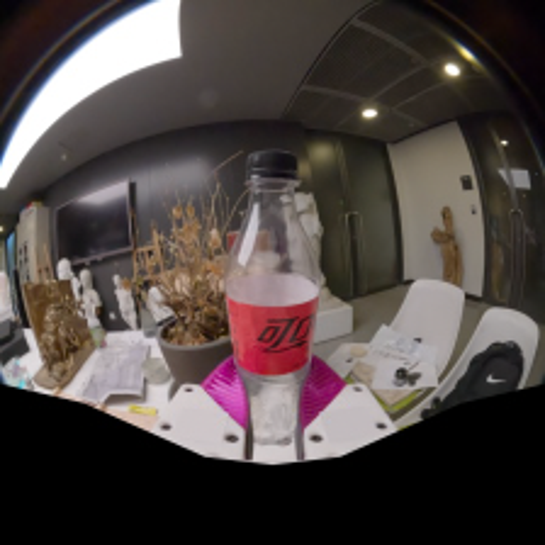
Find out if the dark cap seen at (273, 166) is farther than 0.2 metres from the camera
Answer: no
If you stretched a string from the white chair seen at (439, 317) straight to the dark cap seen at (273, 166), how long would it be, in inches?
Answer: About 42.6 inches, straight-line.
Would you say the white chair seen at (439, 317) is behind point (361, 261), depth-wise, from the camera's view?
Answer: no
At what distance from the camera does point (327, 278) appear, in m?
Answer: About 3.024 metres.
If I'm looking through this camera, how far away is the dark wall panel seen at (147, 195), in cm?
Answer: Looks like 209.5 centimetres.
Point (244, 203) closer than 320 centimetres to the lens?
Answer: yes
